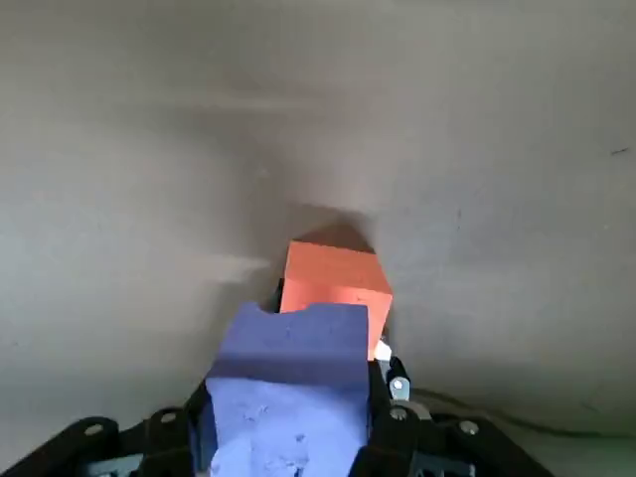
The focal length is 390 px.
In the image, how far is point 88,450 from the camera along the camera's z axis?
0.317 ft

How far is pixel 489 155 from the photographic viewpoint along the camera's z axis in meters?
0.24

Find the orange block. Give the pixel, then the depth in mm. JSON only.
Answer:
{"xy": [333, 278], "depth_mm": 202}

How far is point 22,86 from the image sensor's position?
228 millimetres

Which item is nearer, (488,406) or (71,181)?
(71,181)

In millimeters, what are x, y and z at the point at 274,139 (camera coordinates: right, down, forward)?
(-28, -62, 239)

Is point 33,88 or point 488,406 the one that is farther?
point 488,406

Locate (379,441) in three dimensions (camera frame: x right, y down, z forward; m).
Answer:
(0.015, 0.050, 0.094)

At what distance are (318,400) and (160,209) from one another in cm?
18.3

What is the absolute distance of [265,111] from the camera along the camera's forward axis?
0.765 ft

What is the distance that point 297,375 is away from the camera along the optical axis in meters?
0.13

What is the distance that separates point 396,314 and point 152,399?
204mm

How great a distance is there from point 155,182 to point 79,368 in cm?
16.5

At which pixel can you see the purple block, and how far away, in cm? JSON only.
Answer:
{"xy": [288, 383], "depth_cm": 12.5}

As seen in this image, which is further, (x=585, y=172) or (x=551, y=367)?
(x=551, y=367)

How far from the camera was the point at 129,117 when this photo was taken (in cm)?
23.4

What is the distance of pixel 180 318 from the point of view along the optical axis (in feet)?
0.92

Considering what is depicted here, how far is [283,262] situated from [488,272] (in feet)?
0.47

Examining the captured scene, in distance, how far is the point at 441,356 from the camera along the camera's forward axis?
291mm
